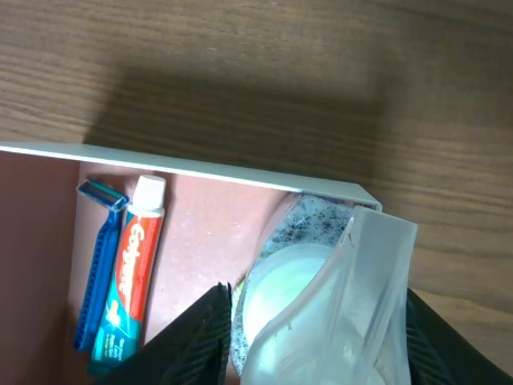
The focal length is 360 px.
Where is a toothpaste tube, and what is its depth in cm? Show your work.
Position in the image: (115, 347)
Edge pixels: (113, 272), (148, 281)
Size in the image = √((148 − 113)² + (281 − 272)²) = 36 px
Physical size ≈ 2.3 cm
Depth = focal length × physical size ÷ size in the image = 360 × 2.3 ÷ 36 = 23.0 cm
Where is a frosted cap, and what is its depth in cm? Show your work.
Position in the image: (148, 199)
Edge pixels: (135, 190), (163, 195)
Size in the image = √((163 − 135)² + (195 − 190)²) = 28 px
Physical size ≈ 1.8 cm
Depth = focal length × physical size ÷ size in the image = 360 × 1.8 ÷ 28 = 23.1 cm
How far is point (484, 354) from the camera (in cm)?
24.6
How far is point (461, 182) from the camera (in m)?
0.238
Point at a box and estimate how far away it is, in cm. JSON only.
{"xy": [28, 224], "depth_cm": 20.1}
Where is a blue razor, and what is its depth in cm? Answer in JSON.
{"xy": [93, 188], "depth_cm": 23.2}
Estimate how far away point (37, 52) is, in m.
0.239
